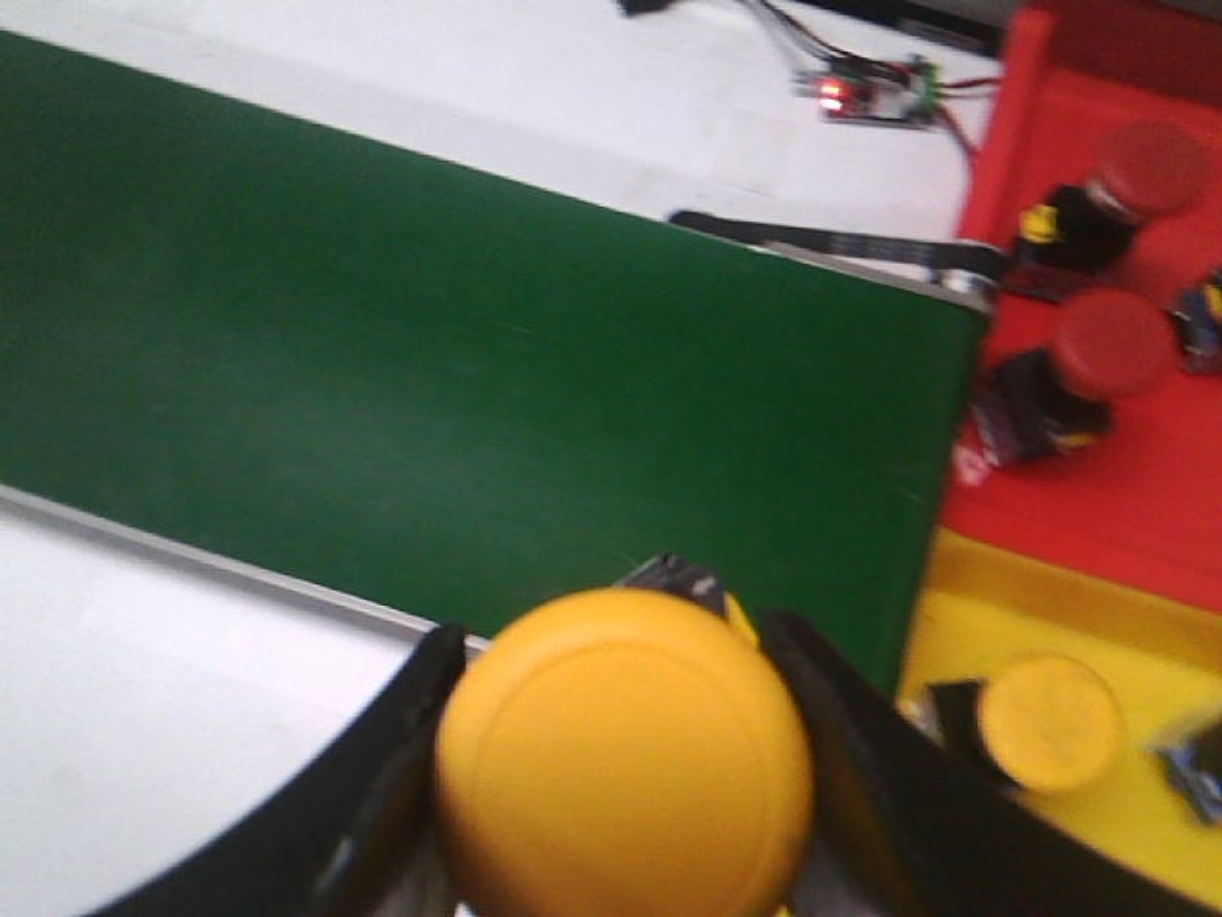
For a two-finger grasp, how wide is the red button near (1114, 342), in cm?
3.6 cm.

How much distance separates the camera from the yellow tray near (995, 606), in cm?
33.8 cm.

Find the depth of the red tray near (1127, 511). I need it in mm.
351 mm.

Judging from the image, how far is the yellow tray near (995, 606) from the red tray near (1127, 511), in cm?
6.5 cm.

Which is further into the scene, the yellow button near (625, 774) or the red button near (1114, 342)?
The red button.

